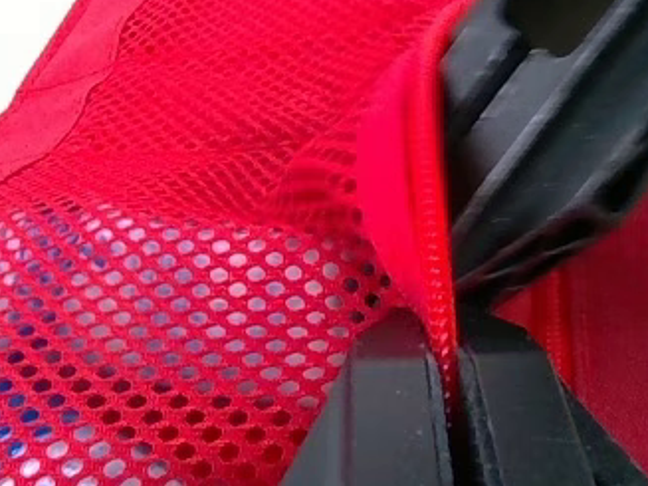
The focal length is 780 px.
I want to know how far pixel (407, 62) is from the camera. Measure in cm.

~12.2 cm

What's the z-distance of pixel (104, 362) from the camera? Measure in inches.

~4.5 in

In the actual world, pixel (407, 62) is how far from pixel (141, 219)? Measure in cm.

~5.2 cm

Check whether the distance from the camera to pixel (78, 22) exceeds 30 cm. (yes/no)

No

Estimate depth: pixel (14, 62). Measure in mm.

~228 mm

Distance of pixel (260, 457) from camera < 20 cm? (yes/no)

Yes

